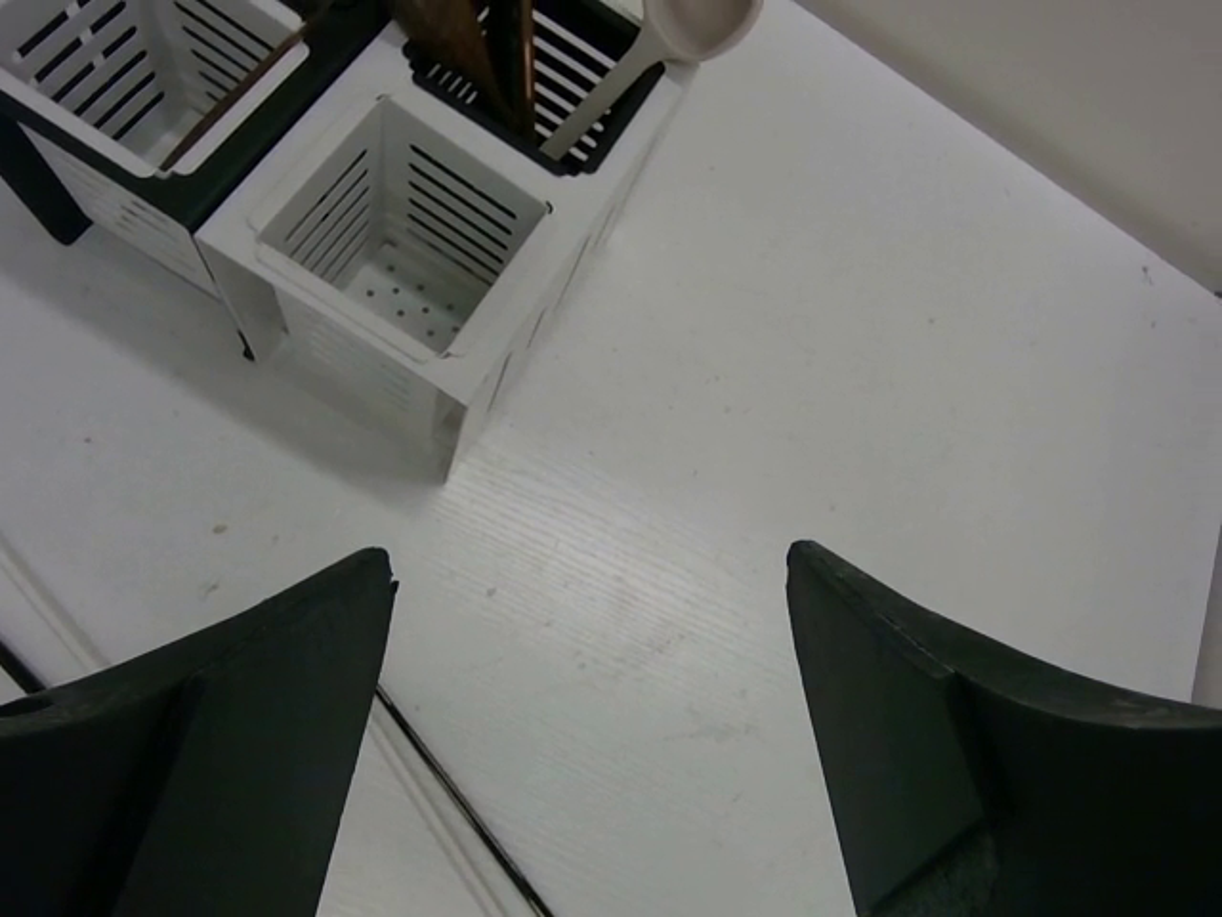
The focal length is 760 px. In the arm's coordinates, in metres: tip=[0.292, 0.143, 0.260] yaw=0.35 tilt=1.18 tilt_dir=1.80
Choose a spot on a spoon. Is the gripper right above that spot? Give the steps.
Spoon: pixel (697, 37)
Spot straight below the gripper: (471, 637)
Gap right in the picture ≈ 0.064 m
Gap up in the picture ≈ 0.229 m
Picture right, in the arm's axes = (cos(yaw), sin(yaw)) = (cos(0.35), sin(0.35)) = (0.939, 0.343)
Picture up, in the arm's axes = (-sin(yaw), cos(yaw)) = (-0.343, 0.939)
Move = gap right · picture right + gap up · picture up = 0.064 · (0.939, 0.343) + 0.229 · (-0.343, 0.939) = (-0.018, 0.237) m
Target = tip + move = (0.292, 0.143) + (-0.018, 0.237) = (0.274, 0.380) m
Distance to move = √((-0.018)² + 0.237²) = 0.238 m
Lined up (within 0.02 m)? 0.238 ≥ 0.02, so no
